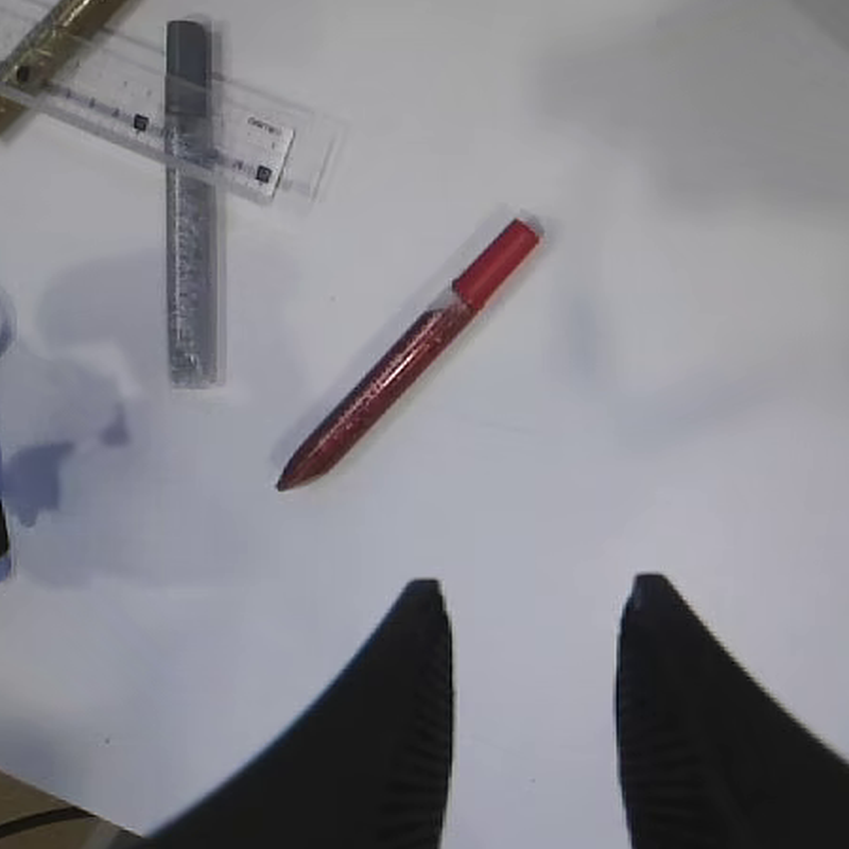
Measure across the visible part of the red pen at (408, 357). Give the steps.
Real span ~ 13.1 cm
Edge pixels: (284, 491), (530, 227)
Span in pixels = sqrt((530 - 284)**2 + (491 - 227)**2) = 361 px
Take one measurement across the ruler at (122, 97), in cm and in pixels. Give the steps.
Real span ~ 3.8 cm
Edge pixels: (106, 139), (143, 46)
Span in pixels = sqrt((143 - 106)**2 + (139 - 46)**2) = 100 px
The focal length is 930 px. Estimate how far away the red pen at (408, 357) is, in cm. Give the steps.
Depth = focal length * real span / span in pixels = 930 * 13.1 / 361 = 33.7 cm
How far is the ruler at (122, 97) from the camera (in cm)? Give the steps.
Depth = focal length * real span / span in pixels = 930 * 3.8 / 100 = 35.3 cm
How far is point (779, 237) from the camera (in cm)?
30.5
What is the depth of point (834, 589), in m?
0.313
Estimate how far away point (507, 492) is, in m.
0.334
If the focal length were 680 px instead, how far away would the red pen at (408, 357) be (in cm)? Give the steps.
Depth = focal length * real span / span in pixels = 680 * 13.1 / 361 = 24.7 cm
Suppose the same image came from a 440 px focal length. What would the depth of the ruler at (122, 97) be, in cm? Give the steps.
Depth = focal length * real span / span in pixels = 440 * 3.8 / 100 = 16.7 cm
